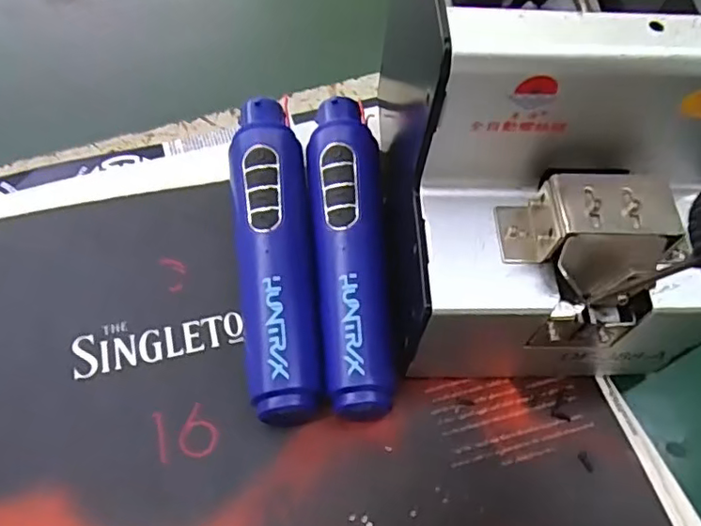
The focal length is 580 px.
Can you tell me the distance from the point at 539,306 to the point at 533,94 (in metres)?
0.077

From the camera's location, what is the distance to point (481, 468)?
260 millimetres

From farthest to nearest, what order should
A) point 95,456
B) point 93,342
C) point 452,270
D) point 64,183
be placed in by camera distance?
point 64,183 > point 93,342 > point 95,456 > point 452,270

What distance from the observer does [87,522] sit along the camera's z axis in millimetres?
240

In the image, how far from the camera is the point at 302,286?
0.894 feet

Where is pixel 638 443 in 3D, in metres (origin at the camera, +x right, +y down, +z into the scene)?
(0.132, 0.083, 0.267)

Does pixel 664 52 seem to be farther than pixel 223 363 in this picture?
No

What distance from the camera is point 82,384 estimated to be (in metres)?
0.274

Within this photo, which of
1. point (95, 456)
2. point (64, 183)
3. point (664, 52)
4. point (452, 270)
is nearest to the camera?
point (664, 52)

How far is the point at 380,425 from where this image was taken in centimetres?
26.9

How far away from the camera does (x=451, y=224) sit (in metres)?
0.230

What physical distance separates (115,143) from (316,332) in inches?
7.30

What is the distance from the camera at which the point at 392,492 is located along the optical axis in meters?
0.254

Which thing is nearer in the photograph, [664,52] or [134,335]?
[664,52]

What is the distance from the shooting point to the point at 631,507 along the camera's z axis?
25.2 cm

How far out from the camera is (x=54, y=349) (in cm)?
27.7

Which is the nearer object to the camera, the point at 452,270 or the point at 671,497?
the point at 452,270

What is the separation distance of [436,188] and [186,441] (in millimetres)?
158

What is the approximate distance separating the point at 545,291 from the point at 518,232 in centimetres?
2.5

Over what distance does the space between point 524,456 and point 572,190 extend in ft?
0.410

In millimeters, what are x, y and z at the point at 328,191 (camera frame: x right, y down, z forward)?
(-11, -36, 294)

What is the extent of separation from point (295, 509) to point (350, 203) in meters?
0.142

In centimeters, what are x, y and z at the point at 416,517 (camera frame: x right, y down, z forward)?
(2.8, 10.9, 24.9)
